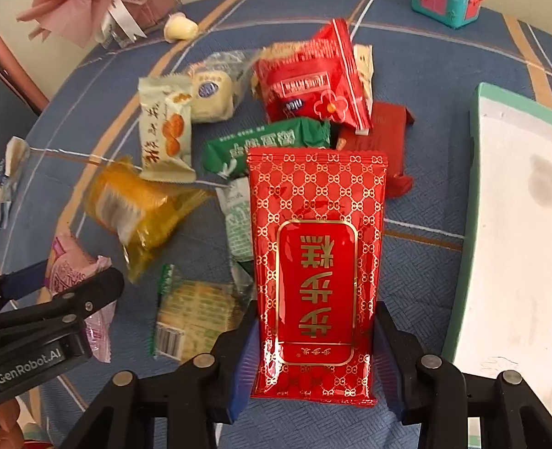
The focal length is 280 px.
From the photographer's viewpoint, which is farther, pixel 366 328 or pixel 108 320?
pixel 108 320

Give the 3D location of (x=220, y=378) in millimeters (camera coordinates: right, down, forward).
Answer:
(-18, 44, 73)

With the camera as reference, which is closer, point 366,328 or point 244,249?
point 366,328

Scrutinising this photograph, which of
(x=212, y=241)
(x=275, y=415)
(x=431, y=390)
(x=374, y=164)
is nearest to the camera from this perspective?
(x=431, y=390)

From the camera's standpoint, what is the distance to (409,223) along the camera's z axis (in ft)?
0.506

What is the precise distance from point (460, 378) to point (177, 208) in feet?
0.551

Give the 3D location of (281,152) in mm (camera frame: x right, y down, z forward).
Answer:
(2, -26, 102)

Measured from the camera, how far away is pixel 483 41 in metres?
0.197

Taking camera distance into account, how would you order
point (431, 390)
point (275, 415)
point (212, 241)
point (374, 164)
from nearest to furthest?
1. point (431, 390)
2. point (374, 164)
3. point (275, 415)
4. point (212, 241)

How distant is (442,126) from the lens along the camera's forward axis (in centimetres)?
17.1

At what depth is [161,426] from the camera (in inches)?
5.63

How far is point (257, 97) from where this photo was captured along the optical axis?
203 millimetres

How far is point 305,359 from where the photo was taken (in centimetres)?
10.1

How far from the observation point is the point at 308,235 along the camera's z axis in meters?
0.101

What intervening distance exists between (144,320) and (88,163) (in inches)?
7.92

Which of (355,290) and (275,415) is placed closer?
(355,290)

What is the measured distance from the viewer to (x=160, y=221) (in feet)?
0.539

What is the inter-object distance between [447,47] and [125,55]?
47.9 centimetres

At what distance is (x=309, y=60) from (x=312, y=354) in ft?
0.502

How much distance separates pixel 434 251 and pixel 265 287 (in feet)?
0.340

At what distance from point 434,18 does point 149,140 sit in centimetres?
33.4

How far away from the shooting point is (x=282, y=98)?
0.156 meters

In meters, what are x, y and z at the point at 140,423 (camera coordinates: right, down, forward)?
(-0.040, 0.054, 0.058)
